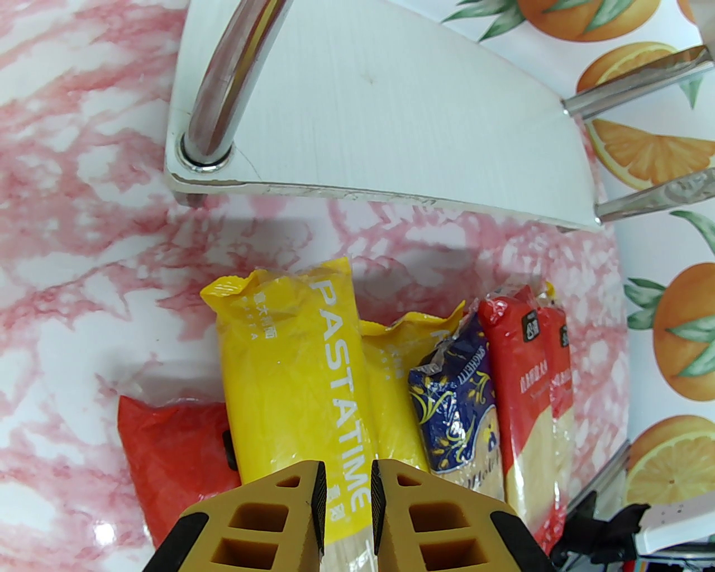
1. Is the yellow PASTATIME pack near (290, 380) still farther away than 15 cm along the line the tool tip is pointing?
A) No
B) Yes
A
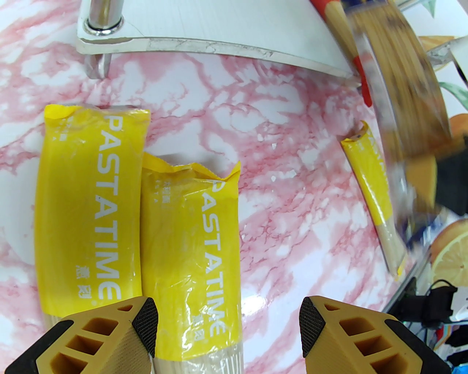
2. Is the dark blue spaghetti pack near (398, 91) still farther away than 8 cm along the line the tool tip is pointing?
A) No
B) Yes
B
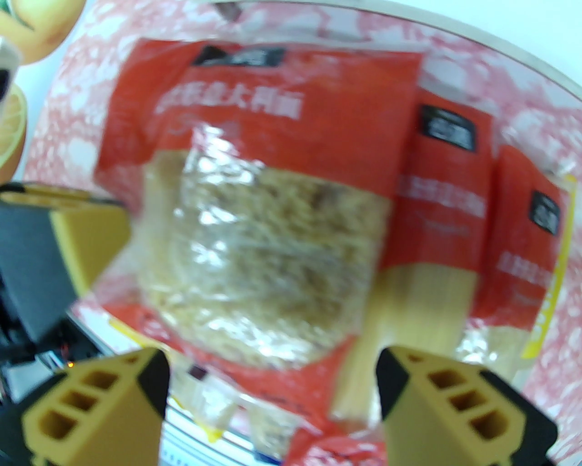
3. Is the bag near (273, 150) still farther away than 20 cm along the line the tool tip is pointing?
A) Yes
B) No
B
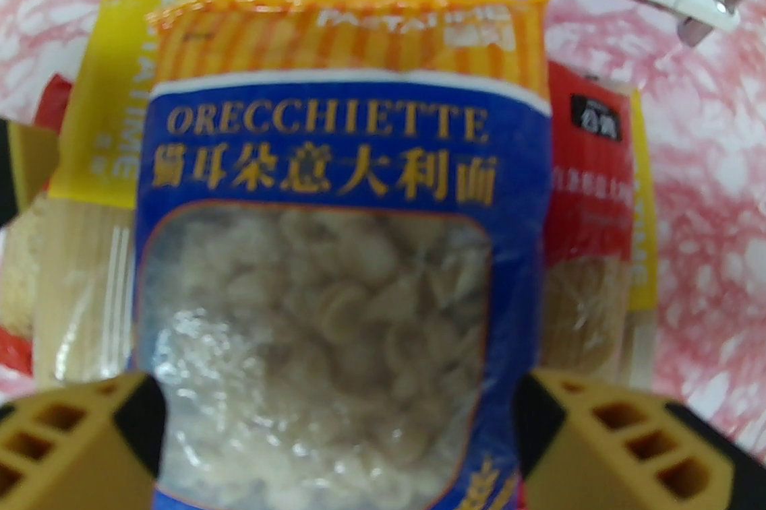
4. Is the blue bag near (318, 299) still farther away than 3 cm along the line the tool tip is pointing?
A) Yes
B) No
A
